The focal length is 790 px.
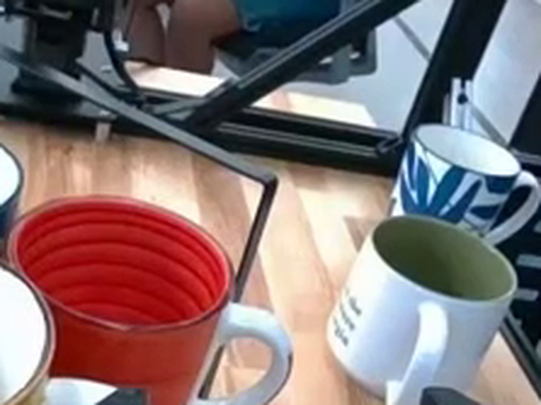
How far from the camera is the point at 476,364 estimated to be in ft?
1.603

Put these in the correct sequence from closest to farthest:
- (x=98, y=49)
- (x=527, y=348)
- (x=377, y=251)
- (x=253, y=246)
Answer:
(x=253, y=246)
(x=377, y=251)
(x=527, y=348)
(x=98, y=49)

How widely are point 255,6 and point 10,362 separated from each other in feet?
5.678

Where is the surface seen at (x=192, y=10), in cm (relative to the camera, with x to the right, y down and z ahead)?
(-18.5, -44.1, 188.0)

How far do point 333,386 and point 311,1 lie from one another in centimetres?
153.1

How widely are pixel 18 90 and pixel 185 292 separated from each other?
1.448 ft

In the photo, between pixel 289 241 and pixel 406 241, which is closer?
pixel 406 241

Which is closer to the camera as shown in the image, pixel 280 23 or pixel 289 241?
pixel 289 241

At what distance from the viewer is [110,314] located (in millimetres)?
331

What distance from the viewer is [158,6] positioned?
6.408 feet

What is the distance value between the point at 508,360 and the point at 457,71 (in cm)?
28.6

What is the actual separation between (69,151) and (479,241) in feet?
1.155

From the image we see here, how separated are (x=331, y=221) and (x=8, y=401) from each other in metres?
0.499

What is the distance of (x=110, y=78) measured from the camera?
728 millimetres

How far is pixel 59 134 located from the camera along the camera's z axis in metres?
0.694

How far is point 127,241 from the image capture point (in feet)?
1.078

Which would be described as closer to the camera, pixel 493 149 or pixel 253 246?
pixel 253 246

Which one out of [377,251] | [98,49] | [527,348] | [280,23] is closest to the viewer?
[377,251]

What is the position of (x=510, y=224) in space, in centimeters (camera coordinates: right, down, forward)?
(18.8, 1.9, 63.2)

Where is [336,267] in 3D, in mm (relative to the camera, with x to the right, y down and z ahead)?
(50, 53, 620)

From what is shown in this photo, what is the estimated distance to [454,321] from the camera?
0.451 meters

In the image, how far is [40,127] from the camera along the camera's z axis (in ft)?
2.277

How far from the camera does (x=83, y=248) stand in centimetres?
32.1
